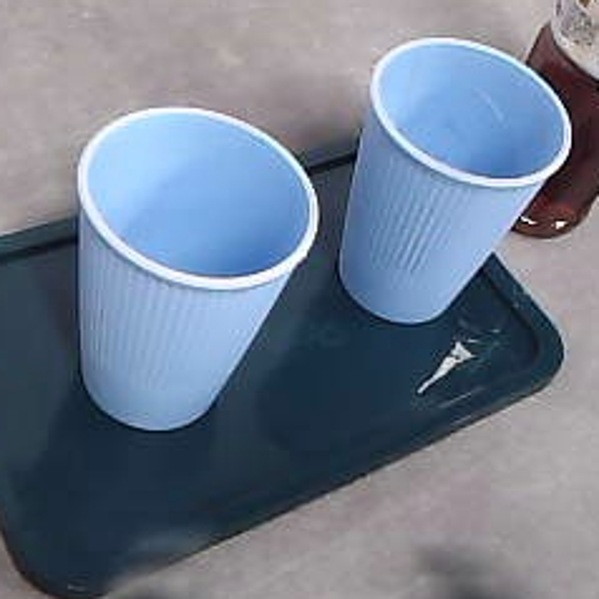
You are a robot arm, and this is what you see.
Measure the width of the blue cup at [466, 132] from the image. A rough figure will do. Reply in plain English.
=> Just about 7 cm.
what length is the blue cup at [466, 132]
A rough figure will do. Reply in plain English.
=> Somewhere around 12 cm.
